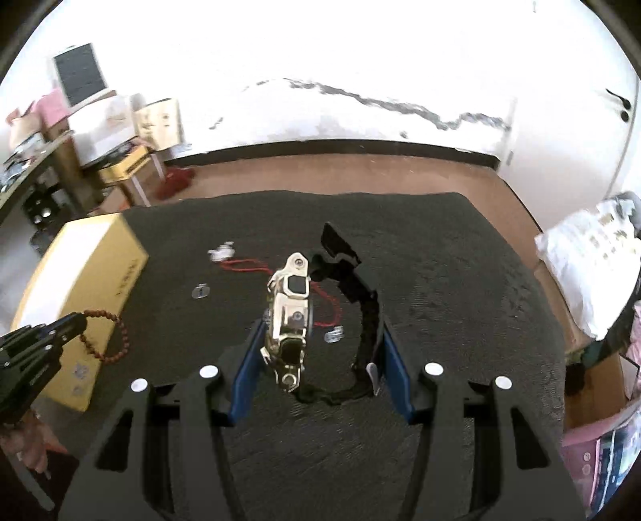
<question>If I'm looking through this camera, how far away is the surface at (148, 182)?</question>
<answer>approximately 121.7 cm</answer>
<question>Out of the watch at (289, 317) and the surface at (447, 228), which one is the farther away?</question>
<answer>the surface at (447, 228)</answer>
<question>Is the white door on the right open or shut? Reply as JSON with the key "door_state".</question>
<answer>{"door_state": "shut"}</answer>
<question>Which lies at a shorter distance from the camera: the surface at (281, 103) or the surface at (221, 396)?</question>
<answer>the surface at (221, 396)</answer>
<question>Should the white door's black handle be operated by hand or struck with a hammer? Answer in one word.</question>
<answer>Hand</answer>
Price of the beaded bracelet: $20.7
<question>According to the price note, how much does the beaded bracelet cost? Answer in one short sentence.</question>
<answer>The beaded bracelet costs $20.7.</answer>
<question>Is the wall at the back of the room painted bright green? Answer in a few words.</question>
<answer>No, it's white.</answer>
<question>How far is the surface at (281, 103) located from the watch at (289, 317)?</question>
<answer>approximately 154.5 cm</answer>
